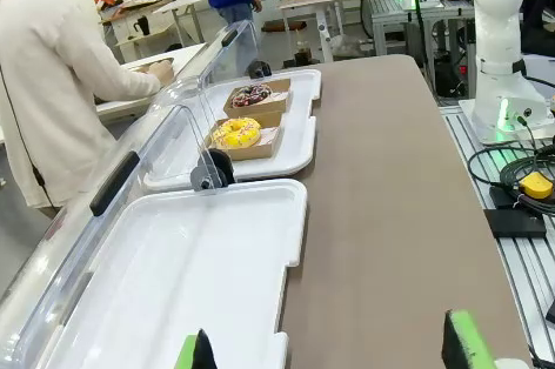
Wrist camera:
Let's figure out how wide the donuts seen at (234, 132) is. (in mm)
95

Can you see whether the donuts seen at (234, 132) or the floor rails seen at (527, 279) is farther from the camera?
donuts

